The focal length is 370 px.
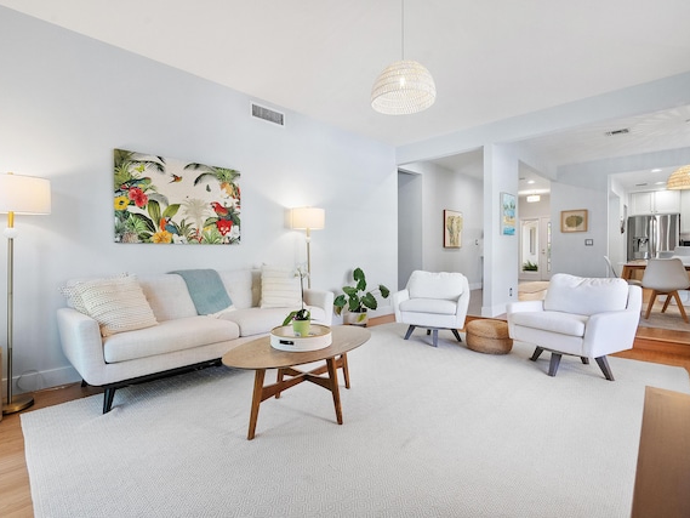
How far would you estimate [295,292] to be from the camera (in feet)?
12.4

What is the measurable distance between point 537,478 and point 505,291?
4.04 m

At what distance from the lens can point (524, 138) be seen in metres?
4.85

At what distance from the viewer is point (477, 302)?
650 cm

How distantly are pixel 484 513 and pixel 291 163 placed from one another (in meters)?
4.01

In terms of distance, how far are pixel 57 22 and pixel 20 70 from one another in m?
0.48

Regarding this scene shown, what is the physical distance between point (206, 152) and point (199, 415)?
2.61 metres

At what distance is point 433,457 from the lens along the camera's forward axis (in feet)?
6.21

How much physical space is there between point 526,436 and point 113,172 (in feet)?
12.0

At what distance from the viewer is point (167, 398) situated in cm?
264

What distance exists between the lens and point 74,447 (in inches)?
77.4

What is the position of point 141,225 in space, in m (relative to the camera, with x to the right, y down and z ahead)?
(-1.86, -0.31, 3.30)

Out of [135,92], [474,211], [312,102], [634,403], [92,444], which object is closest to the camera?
[92,444]

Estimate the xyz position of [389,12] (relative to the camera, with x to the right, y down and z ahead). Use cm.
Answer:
(33, -181, 273)

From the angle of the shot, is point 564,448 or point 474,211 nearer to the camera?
point 564,448

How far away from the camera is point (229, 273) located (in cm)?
381

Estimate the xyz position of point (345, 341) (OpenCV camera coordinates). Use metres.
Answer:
(0.00, 0.55, 2.48)

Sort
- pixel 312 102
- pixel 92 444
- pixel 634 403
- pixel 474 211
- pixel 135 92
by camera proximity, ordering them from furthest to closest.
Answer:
pixel 474 211 → pixel 312 102 → pixel 135 92 → pixel 634 403 → pixel 92 444

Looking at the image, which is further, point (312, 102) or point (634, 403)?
point (312, 102)

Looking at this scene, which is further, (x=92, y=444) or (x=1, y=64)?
(x=1, y=64)

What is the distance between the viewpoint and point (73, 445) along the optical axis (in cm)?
198

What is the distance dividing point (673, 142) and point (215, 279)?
7.32m

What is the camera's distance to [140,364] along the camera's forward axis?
249cm
